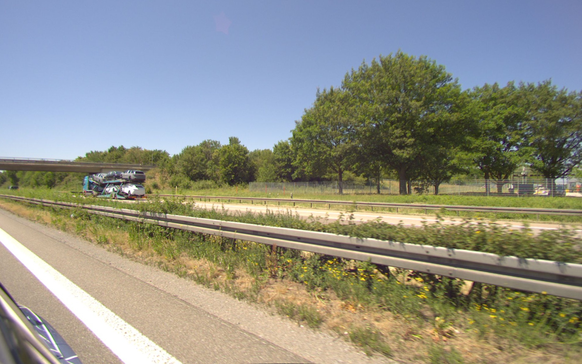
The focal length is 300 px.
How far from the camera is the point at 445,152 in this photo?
106 ft

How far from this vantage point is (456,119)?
33.4m

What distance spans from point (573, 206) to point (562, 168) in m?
28.0

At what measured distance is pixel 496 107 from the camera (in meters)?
40.2

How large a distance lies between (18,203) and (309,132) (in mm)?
31647

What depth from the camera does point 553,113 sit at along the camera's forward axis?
3589cm

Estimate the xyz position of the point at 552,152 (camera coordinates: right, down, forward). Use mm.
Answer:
(33298, -3517, 37815)

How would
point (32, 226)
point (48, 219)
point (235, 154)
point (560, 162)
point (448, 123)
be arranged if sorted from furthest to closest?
point (235, 154) > point (560, 162) > point (448, 123) > point (48, 219) > point (32, 226)

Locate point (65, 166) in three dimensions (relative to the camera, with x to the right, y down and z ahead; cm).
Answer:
(-5001, -322, 6830)

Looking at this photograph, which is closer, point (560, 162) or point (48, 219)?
point (48, 219)

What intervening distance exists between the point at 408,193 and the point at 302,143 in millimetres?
16680

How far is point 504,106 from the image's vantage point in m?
39.8

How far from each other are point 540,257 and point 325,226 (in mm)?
9826

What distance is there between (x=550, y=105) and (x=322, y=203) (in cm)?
3238

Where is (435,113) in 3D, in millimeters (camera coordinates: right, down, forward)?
(17284, -7604, 35010)

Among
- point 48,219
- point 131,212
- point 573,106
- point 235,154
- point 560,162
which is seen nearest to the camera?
point 131,212

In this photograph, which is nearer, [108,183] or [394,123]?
[394,123]

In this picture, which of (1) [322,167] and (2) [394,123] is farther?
(1) [322,167]

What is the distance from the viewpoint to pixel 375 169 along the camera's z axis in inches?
2141

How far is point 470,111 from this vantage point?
1418 inches

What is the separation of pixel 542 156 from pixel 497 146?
22.3 feet

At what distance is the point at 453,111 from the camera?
1389 inches

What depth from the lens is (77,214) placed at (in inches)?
464
